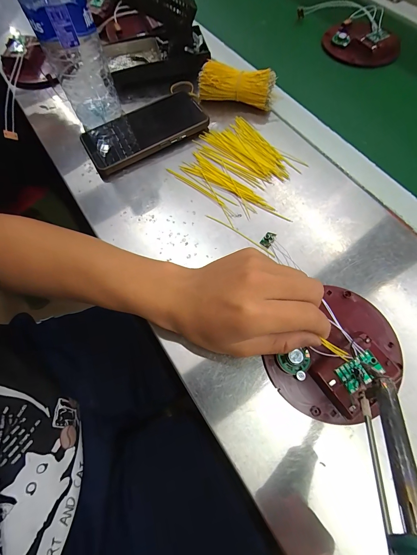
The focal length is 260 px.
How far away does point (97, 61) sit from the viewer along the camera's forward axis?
30.8 cm

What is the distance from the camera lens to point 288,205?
30.7 centimetres

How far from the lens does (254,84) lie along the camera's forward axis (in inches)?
13.84

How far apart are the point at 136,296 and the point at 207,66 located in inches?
13.09

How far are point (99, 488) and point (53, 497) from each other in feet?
0.18

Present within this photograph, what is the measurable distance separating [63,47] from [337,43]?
0.40 meters

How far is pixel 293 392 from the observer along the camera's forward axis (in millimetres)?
232

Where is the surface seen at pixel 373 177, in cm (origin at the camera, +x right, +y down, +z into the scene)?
(20.2, -12.2, 31.9)

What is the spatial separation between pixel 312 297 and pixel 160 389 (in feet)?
0.98

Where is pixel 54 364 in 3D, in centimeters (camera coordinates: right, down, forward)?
(-20.5, 11.6, 34.6)

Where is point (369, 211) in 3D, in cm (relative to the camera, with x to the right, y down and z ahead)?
(18.7, -7.7, 30.3)

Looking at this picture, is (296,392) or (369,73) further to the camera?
(369,73)

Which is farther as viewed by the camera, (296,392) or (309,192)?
(309,192)

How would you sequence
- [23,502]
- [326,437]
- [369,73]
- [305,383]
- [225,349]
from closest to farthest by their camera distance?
1. [225,349]
2. [305,383]
3. [23,502]
4. [326,437]
5. [369,73]

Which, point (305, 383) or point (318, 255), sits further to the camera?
point (318, 255)

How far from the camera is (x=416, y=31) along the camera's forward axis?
1.600 ft

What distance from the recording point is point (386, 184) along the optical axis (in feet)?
1.03

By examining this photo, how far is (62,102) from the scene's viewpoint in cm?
43.8

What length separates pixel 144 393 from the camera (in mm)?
392

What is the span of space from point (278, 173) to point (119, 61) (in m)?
0.33

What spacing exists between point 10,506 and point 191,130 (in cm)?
46.2

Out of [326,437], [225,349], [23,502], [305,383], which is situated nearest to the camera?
[225,349]

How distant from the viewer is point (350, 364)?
0.22 m
